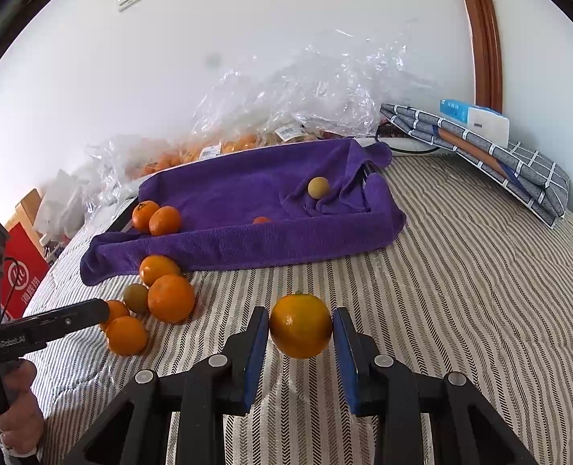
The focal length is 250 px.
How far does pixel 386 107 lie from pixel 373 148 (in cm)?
10.5

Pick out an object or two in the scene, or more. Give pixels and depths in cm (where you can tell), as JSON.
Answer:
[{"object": "orange", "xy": [301, 325], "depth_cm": 10.8}, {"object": "folded checked cloth", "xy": [497, 159], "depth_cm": 21.4}, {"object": "red bag", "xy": [21, 275]}, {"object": "striped bedcover", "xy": [477, 299], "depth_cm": 13.7}]

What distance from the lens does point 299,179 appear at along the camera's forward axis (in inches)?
12.11

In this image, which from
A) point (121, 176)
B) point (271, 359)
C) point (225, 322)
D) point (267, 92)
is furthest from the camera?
point (267, 92)

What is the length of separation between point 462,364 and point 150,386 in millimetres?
160

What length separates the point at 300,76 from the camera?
409mm

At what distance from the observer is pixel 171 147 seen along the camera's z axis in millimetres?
524

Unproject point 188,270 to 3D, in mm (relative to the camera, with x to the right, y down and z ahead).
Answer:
(-94, 35, 221)

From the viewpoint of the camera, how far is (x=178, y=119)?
19.53 inches

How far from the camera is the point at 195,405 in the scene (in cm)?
5.4

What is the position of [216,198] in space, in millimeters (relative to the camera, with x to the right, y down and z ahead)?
(-96, -47, 326)

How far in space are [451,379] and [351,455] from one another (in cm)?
7.3

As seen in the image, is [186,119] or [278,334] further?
[186,119]

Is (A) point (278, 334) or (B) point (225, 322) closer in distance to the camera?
(A) point (278, 334)

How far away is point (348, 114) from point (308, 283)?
0.983 ft

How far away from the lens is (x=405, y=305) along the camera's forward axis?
0.152 meters

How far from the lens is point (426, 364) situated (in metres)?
0.113

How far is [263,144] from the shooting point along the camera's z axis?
1.381ft
